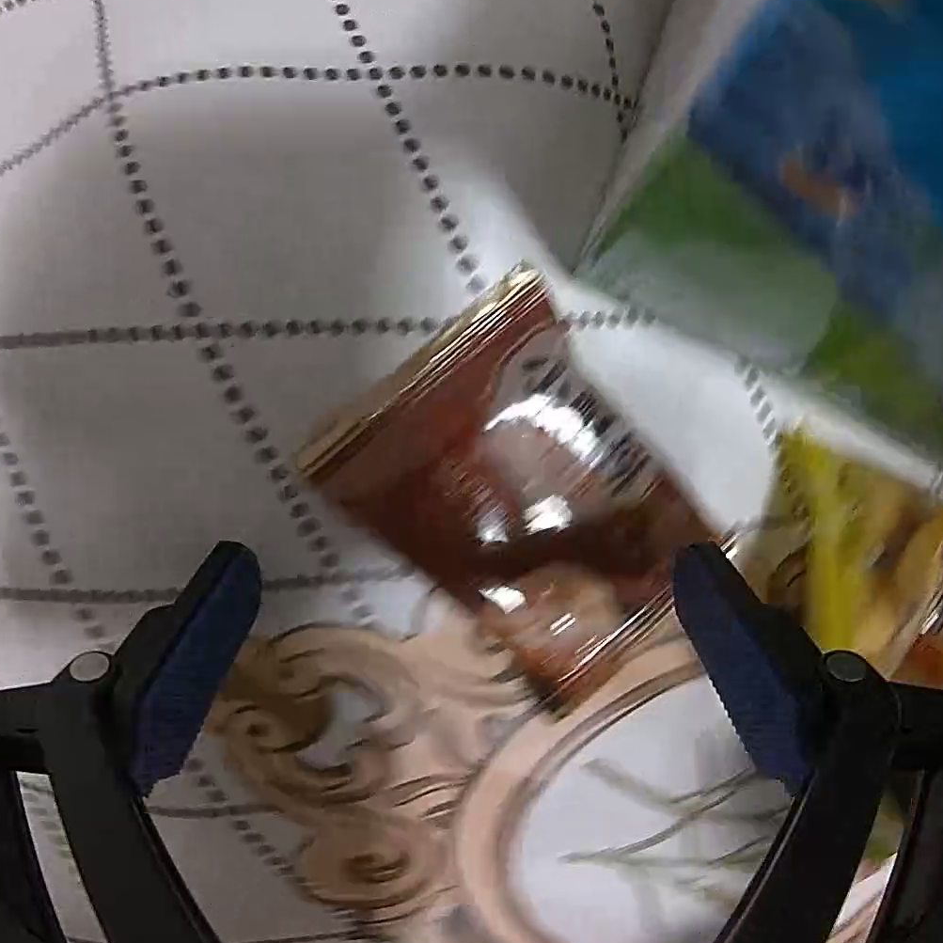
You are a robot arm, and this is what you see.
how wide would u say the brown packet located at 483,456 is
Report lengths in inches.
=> About 2.0 in.
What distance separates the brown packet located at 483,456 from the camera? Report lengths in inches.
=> That's 4.5 in.
